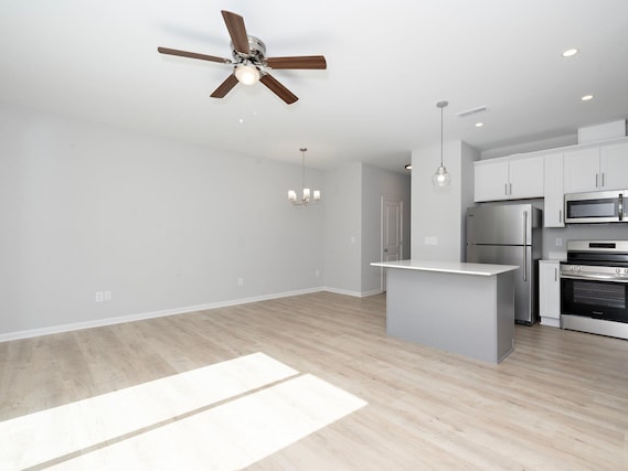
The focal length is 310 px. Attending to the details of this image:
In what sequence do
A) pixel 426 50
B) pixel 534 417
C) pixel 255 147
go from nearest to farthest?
pixel 534 417 → pixel 426 50 → pixel 255 147

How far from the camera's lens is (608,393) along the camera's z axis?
2.40 meters

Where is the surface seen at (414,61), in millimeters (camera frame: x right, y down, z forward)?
(882, -1532, 2734)

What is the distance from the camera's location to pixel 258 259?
599cm

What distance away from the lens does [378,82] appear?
3.10m

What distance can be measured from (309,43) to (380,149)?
3217 millimetres

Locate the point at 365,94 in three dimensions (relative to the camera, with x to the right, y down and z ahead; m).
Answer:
(0.56, -1.52, 3.36)

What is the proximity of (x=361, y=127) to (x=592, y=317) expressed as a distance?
12.4 feet

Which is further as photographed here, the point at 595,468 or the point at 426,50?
the point at 426,50

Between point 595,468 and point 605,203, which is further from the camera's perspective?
point 605,203

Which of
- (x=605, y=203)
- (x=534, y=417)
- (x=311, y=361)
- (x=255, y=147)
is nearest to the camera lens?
(x=534, y=417)

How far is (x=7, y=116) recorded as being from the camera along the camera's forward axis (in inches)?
146

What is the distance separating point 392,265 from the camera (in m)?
3.55

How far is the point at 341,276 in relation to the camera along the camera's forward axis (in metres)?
6.69

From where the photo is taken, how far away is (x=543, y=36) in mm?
2379

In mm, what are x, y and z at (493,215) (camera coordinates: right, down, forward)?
(2635, -292, 4551)

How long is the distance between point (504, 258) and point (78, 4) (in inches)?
207

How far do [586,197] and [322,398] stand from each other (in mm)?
4278

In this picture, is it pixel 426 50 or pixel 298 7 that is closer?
pixel 298 7

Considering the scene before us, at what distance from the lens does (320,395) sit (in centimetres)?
238

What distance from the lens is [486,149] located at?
5380 mm

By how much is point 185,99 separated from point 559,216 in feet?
16.7

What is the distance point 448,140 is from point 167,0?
13.8ft
